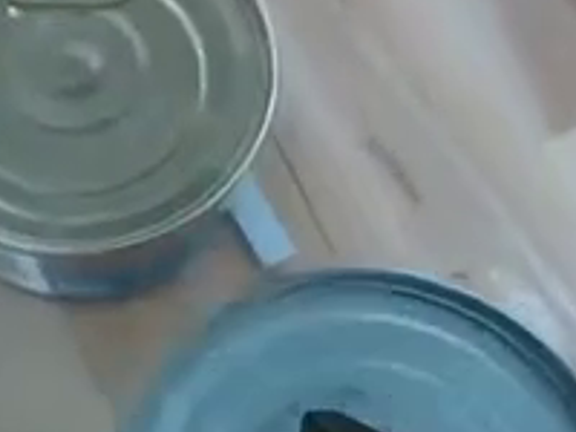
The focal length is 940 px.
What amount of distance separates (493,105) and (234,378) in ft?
0.427

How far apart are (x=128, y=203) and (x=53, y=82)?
34 mm

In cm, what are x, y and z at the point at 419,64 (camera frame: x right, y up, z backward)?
(3.3, 4.0, -27.0)

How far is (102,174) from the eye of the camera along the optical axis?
0.197 metres

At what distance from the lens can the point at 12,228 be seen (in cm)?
19.0

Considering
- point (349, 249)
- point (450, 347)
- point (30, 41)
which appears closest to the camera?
point (450, 347)

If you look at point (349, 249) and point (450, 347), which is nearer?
point (450, 347)

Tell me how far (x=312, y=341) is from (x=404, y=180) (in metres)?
0.094

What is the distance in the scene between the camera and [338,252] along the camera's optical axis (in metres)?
0.246

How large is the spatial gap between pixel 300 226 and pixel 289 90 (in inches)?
1.53

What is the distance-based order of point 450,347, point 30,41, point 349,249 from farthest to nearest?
1. point 349,249
2. point 30,41
3. point 450,347

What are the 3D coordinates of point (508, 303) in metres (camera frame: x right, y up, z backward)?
(0.052, -0.022, -0.248)

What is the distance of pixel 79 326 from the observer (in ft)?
0.751

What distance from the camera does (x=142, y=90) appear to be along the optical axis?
8.12 inches

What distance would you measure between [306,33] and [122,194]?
3.69 inches

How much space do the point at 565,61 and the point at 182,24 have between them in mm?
113

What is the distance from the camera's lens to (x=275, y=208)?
24.8 centimetres

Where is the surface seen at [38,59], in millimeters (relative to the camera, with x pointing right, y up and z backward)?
(-55, 35, -206)

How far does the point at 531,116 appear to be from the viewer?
269 mm

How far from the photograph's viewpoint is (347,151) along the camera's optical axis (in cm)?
25.7

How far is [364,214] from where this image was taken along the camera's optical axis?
251 mm

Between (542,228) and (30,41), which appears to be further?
(542,228)

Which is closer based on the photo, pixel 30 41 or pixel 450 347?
pixel 450 347
